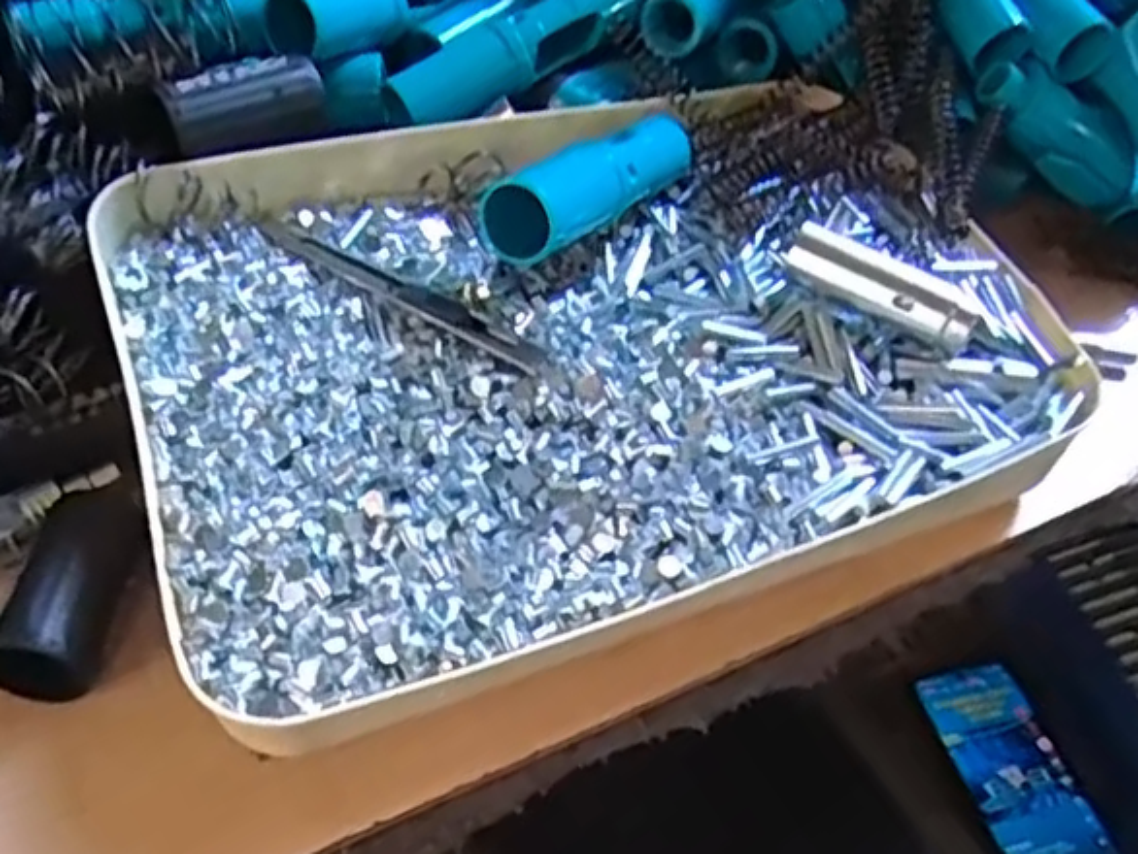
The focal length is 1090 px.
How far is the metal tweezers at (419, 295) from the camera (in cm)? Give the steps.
Edges: (263, 221), (548, 366)
Actual size parallel to the image plane ≈ 11.4 cm
Apparent size = sqrt((548 - 263)^2 + (366 - 221)^2) = 320 px
Distance from the camera = focal length * actual size / apparent size = 1090 * 11.4 / 320 = 38.8 cm
